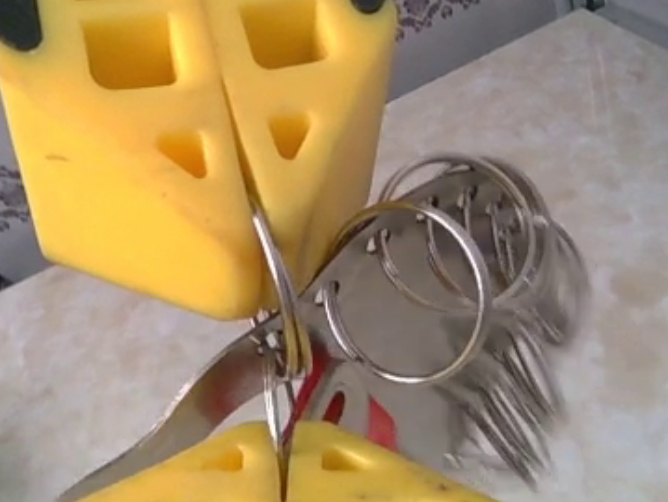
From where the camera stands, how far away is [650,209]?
0.564 metres

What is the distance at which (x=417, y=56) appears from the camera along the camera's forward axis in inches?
32.28

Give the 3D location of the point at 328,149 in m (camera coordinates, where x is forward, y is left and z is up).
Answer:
(0.084, 0.001, 0.012)

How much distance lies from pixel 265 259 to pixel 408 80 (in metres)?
0.778

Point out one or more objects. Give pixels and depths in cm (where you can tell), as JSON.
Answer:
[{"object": "key", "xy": [287, 324], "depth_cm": 8.9}, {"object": "keyring", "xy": [507, 328]}]

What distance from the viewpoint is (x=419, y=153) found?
0.701 meters

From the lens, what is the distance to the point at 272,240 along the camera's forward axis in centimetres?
8.1

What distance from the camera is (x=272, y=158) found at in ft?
0.269

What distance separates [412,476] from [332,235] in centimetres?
3.1

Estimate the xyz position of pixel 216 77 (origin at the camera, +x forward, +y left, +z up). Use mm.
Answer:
(84, 14, 20)

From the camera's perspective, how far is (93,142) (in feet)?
0.258

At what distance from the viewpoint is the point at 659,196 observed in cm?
57.0

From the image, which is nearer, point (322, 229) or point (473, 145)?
point (322, 229)

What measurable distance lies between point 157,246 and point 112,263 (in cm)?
1.1

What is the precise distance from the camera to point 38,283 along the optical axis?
0.740m

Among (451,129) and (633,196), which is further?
(451,129)

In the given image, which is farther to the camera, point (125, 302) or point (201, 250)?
point (125, 302)

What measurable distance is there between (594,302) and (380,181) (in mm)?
239
